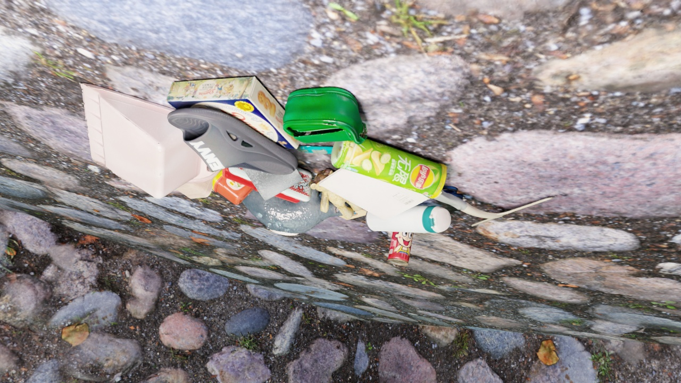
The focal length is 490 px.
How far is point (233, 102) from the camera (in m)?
0.881
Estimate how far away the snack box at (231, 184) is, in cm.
115.2
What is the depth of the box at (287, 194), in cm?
109.0
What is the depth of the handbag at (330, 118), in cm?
83.6
